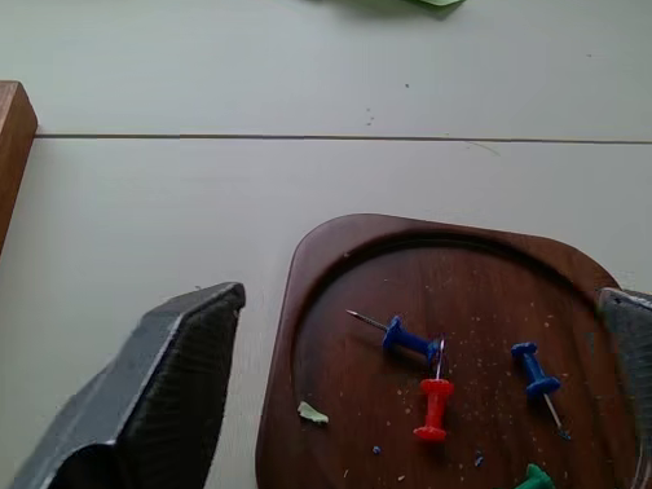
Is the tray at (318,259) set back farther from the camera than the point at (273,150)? no
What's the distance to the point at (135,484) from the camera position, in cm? 6.0 centimeters
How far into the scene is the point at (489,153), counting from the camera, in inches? 9.5 inches
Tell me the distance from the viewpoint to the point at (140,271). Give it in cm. 17.7 centimeters
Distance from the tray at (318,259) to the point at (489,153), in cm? 11.2 centimeters
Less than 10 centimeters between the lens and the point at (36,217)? no
